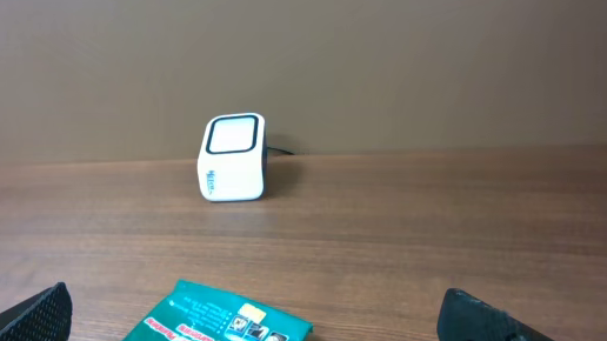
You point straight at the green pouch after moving 0.037 meters left and 0.177 meters down.
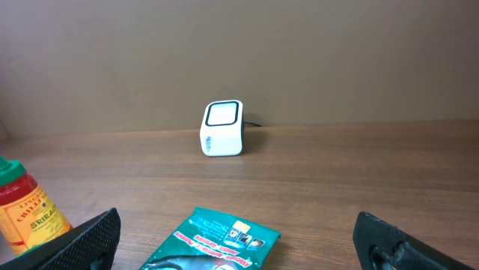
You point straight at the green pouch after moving 0.025 meters left and 0.175 meters down.
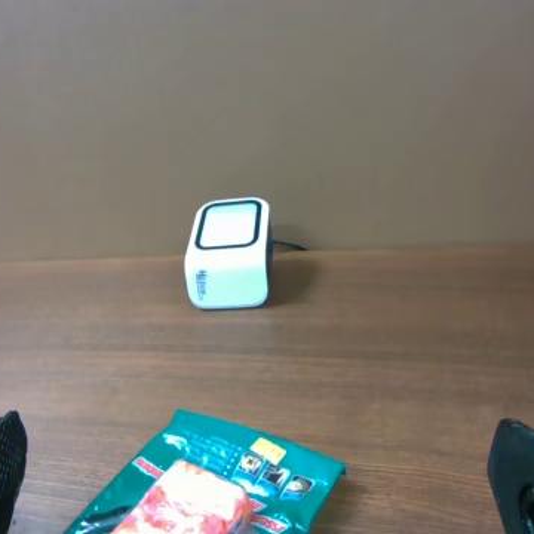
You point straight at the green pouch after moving 0.017 meters right and 0.168 meters down.
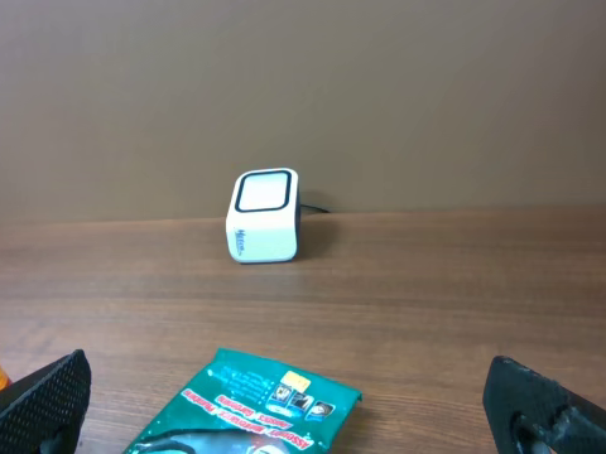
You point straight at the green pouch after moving 0.023 meters left and 0.173 meters down.
